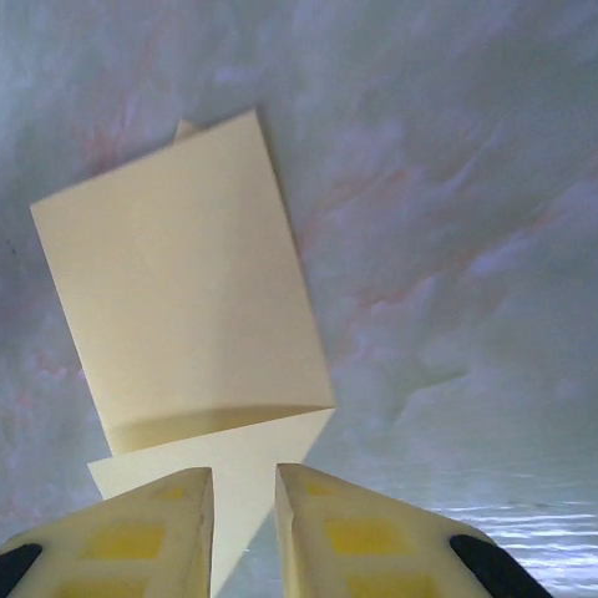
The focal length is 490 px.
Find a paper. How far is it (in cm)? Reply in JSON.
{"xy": [170, 249], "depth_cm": 19.4}
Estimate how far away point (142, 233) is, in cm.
20.2
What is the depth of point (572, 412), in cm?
12.2
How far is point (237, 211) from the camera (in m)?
0.175
